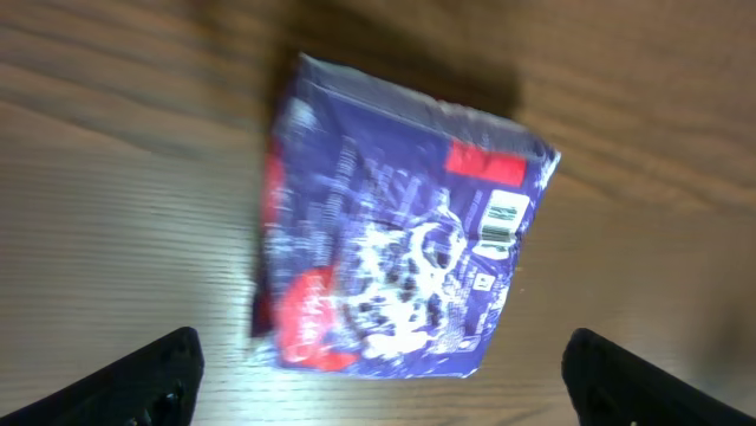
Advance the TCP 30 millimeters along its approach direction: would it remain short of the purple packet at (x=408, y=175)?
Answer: Yes.
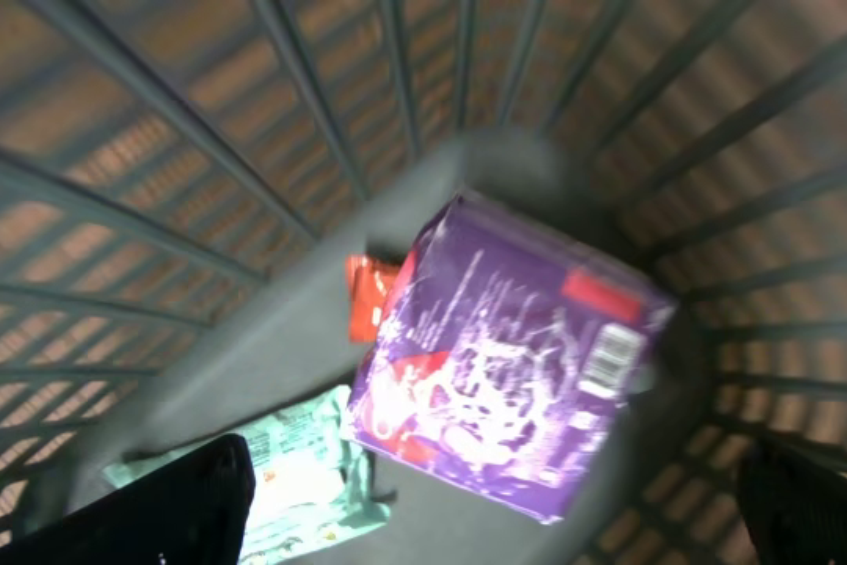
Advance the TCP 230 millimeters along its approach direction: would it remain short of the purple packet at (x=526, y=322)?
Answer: No.
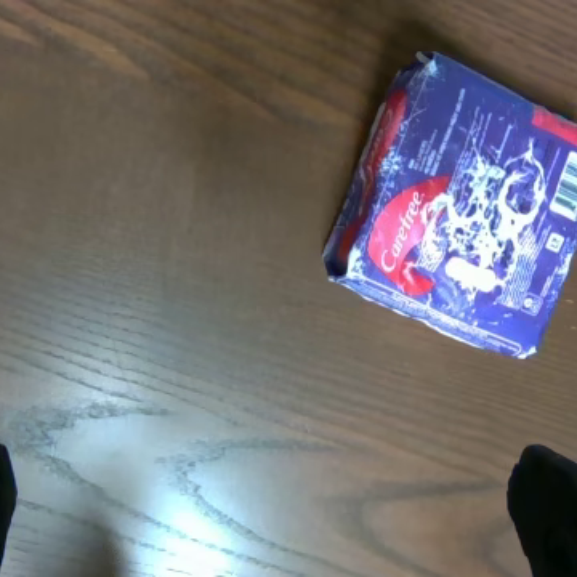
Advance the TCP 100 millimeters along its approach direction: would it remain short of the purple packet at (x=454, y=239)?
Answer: Yes.
